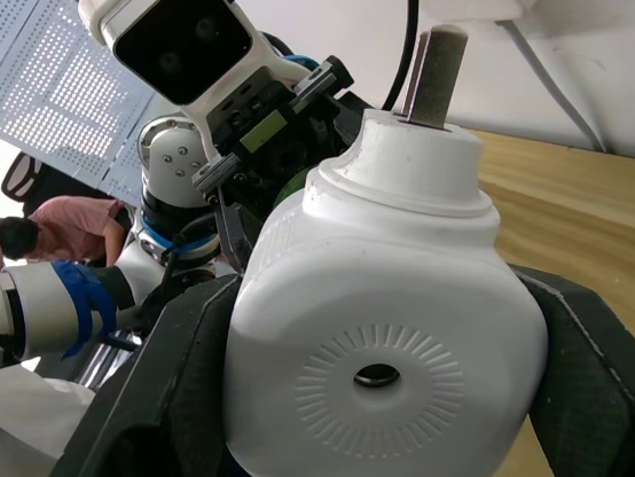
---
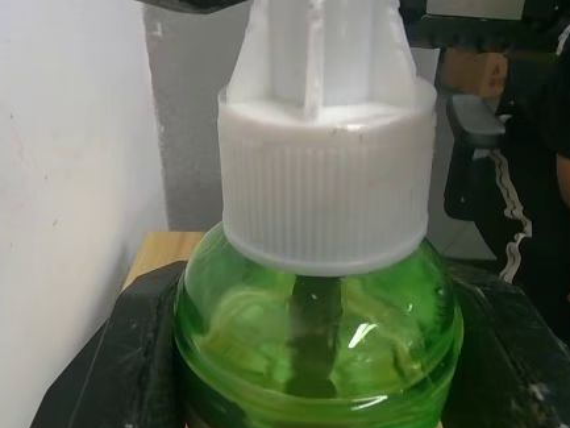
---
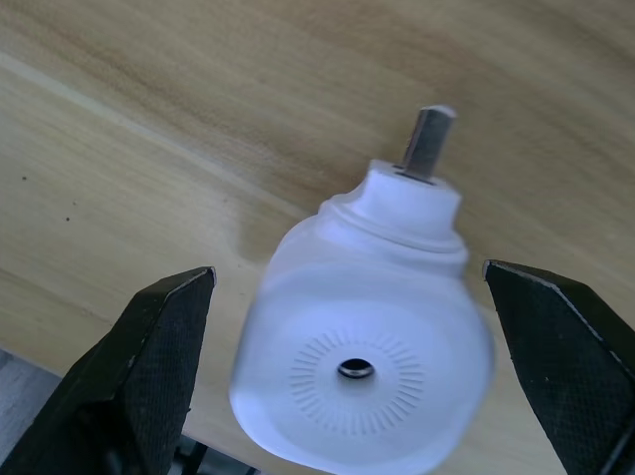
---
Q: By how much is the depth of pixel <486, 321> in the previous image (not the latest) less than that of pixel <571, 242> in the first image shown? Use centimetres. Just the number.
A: 29.7
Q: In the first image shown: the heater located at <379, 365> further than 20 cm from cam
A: nope
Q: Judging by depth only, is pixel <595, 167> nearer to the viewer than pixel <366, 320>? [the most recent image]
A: nope
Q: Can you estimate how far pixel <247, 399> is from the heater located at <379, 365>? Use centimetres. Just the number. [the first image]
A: 2.4
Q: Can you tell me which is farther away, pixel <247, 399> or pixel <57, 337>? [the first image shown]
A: pixel <57, 337>
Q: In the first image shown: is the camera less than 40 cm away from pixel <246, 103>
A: yep
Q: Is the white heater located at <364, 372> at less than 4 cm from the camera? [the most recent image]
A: nope
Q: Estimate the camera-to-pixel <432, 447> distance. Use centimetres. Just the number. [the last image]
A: 8.6
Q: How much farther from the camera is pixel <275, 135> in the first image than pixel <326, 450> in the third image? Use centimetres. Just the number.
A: 9.5
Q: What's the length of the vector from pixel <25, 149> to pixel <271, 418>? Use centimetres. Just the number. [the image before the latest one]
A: 37.5
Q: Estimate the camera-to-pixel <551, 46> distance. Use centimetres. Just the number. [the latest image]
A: 9.3
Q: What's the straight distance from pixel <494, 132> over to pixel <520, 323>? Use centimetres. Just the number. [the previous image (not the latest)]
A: 91.7
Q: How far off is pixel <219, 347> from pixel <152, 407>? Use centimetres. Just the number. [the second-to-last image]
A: 1.1
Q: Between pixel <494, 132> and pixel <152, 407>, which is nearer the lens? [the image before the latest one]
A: pixel <152, 407>
